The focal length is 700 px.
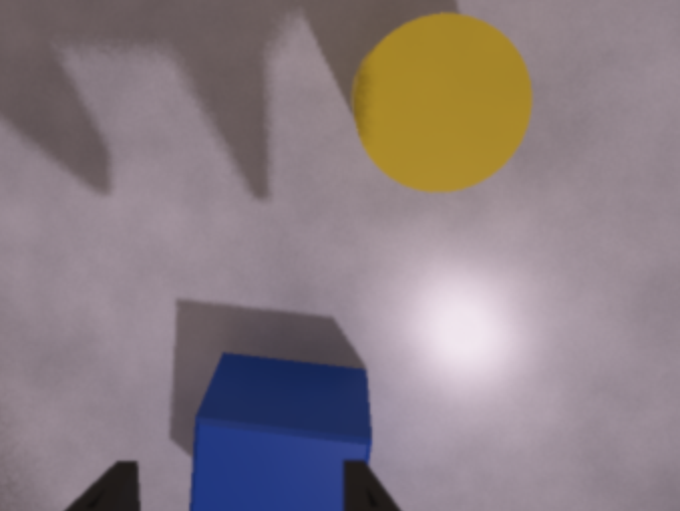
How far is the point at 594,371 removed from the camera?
24.7 centimetres

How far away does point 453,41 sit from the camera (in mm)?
162

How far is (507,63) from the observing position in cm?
16.3

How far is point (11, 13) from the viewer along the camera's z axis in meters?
0.217

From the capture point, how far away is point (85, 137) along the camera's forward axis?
0.227m

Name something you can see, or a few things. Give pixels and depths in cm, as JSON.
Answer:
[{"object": "cylinder", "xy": [441, 103], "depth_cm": 16.5}, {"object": "block", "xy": [276, 467], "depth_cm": 20.1}]
